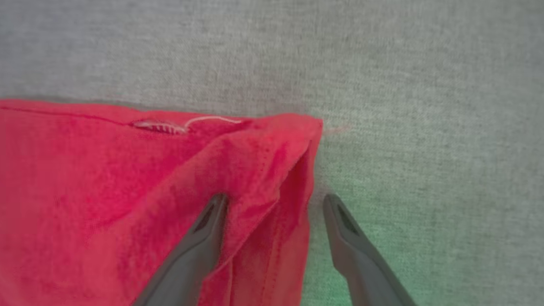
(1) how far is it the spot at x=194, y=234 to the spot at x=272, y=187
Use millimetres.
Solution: 31 millimetres
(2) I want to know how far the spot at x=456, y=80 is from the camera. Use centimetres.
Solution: 11.0 centimetres
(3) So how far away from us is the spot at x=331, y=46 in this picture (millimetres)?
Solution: 114 millimetres
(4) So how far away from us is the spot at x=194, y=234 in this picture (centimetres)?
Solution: 7.9 centimetres
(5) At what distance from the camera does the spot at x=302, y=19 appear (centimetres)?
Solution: 11.7 centimetres
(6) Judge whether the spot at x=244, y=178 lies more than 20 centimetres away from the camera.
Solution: No
